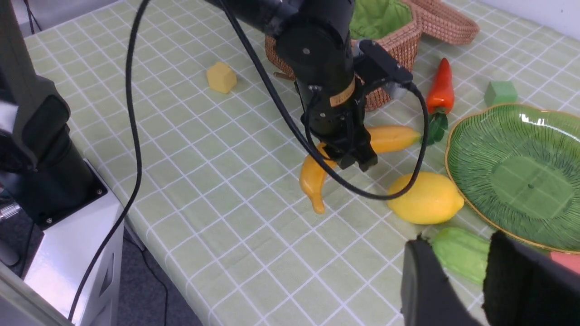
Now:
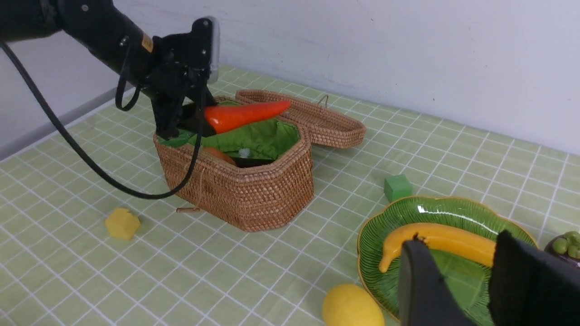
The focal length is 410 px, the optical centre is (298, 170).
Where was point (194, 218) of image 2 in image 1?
[286, 87]
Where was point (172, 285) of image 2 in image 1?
[262, 140]
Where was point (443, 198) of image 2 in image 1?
[549, 112]
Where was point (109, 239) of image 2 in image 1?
[208, 90]
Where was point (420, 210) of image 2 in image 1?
[521, 118]
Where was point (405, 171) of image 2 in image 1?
[512, 80]
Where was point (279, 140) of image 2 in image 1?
[386, 22]
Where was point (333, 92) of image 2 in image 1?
out of view
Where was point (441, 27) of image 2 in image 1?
out of view
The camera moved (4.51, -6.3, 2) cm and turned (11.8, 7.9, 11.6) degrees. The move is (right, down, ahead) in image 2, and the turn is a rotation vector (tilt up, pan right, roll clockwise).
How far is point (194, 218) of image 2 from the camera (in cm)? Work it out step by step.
Same point in image 1: (286, 87)
Lens distortion: small
Without the rotation = (286, 87) rotated by (-11.8, -7.9, -11.6) degrees = (222, 181)
Parallax in y = 181 − 218 = -37 px
Pixels from centre = 181 − 170 = 11 px
Depth = (focal length × move down − pixels from centre × move ahead) ÷ parallax = (410 × (-6.3) − 11 × 2) ÷ (-37) = (-2583 − 22) ÷ (-37) = -2605 ÷ (-37) = 70.4 cm
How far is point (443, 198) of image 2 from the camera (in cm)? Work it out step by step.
Same point in image 1: (549, 112)
Lens distortion: small
Without the rotation = (549, 112) rotated by (-11.8, -7.9, -11.6) degrees = (467, 158)
Parallax in y = 158 − 198 = -40 px
Pixels from centre = 158 − 170 = -12 px
Depth = (focal length × move down − pixels from centre × move ahead) ÷ parallax = (410 × (-6.3) − (-12) × 2) ÷ (-40) = (-2583 − (-24)) ÷ (-40) = -2559 ÷ (-40) = 64.0 cm
